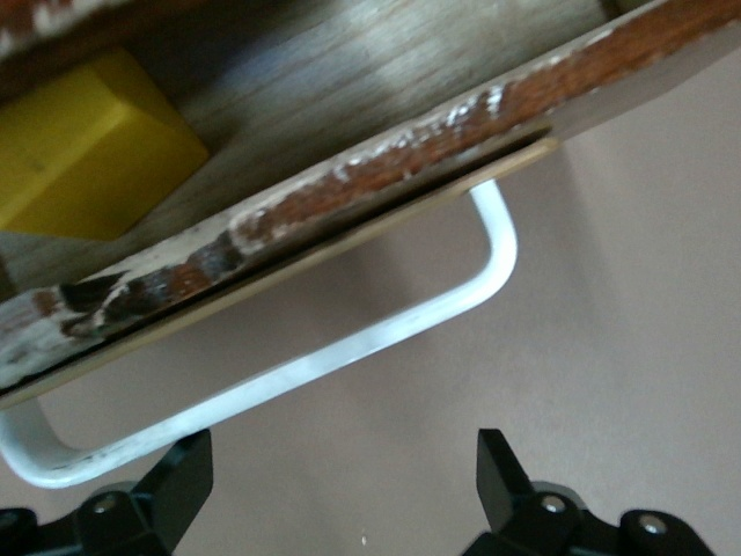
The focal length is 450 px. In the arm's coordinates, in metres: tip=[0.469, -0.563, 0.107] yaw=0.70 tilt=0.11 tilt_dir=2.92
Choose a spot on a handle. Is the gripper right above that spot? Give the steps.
Handle: at (35, 452)
Spot straight below the gripper: (370, 381)
Error right in the picture ~ -0.089 m
Error up in the picture ~ 0.014 m (as if seen from straight overhead; perspective puts the point's pixel below the landing spot)
Picture right, in the arm's axes = (cos(yaw), sin(yaw)) = (cos(0.70), sin(0.70)) = (0.765, 0.644)
Picture up, in the arm's axes = (-sin(yaw), cos(yaw)) = (-0.644, 0.765)
Move = error right * picture right + error up * picture up = -0.089 * (0.765, 0.644) + 0.014 * (-0.644, 0.765) = (-0.077, -0.047) m
Goal = tip + move = (0.469, -0.563) + (-0.077, -0.047) = (0.392, -0.610) m
Length of the move = sqrt((-0.077)**2 + (-0.047)**2) = 0.090 m
Lined up (within 0.02 m)? 0.090 >= 0.02, so no
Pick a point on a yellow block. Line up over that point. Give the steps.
Yellow block: at (96, 147)
Spot straight below the gripper: (370, 381)
Error right in the picture ~ -0.057 m
Error up in the picture ~ 0.099 m
Picture right, in the arm's axes = (cos(yaw), sin(yaw)) = (cos(0.70), sin(0.70)) = (0.765, 0.644)
Picture up, in the arm's axes = (-sin(yaw), cos(yaw)) = (-0.644, 0.765)
Move = error right * picture right + error up * picture up = -0.057 * (0.765, 0.644) + 0.099 * (-0.644, 0.765) = (-0.107, 0.039) m
Goal = tip + move = (0.469, -0.563) + (-0.107, 0.039) = (0.362, -0.524) m
Length of the move = sqrt((-0.107)**2 + 0.039**2) = 0.114 m
Lined up already (within 0.02 m)? 0.114 >= 0.02, so no
